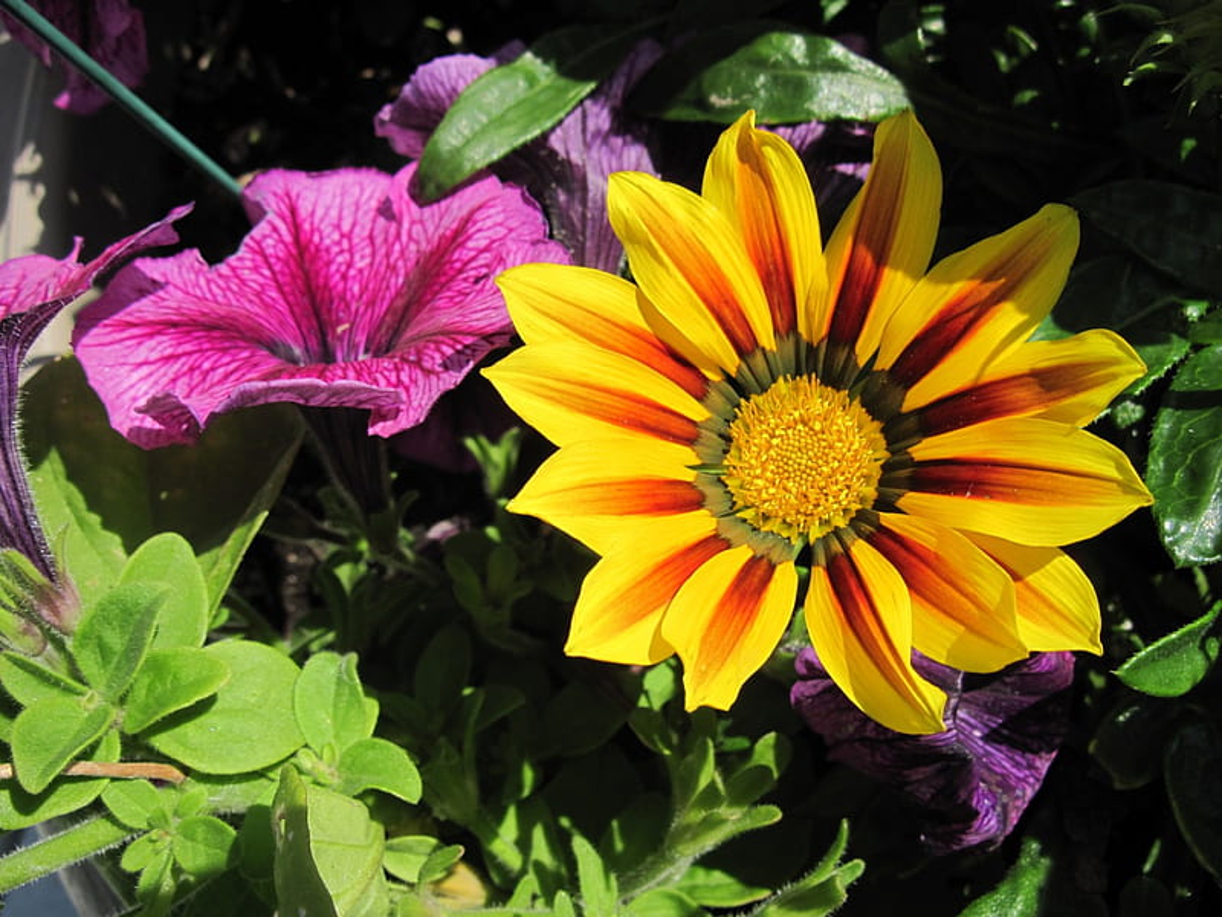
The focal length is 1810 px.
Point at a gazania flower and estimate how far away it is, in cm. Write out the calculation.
Position in the image: (817, 430)
Edge pixels: (510, 315), (1106, 526)
Apparent size = sqrt((1106 - 510)^2 + (526 - 315)^2) = 632 px
Real size ≈ 7.4 cm
Distance = focal length * real size / apparent size = 1810 * 7.4 / 632 = 21.2 cm
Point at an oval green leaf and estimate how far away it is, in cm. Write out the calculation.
Position in the image: (769, 80)
Edge pixels: (646, 77), (900, 83)
Apparent size = sqrt((900 - 646)^2 + (83 - 77)^2) = 254 px
Real size ≈ 3.5 cm
Distance = focal length * real size / apparent size = 1810 * 3.5 / 254 = 24.9 cm
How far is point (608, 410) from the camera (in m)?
0.21
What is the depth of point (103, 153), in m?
0.29
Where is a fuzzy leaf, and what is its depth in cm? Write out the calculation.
Position in the image: (150, 482)
Edge pixels: (31, 463), (275, 497)
Apparent size = sqrt((275 - 31)^2 + (497 - 463)^2) = 246 px
Real size ≈ 3.5 cm
Distance = focal length * real size / apparent size = 1810 * 3.5 / 246 = 25.8 cm
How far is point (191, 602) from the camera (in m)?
0.23
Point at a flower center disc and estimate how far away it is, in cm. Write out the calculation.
Position in the image: (802, 459)
Edge pixels: (733, 503), (869, 416)
Apparent size = sqrt((869 - 733)^2 + (503 - 416)^2) = 161 px
Real size ≈ 2.0 cm
Distance = focal length * real size / apparent size = 1810 * 2.0 / 161 = 22.5 cm
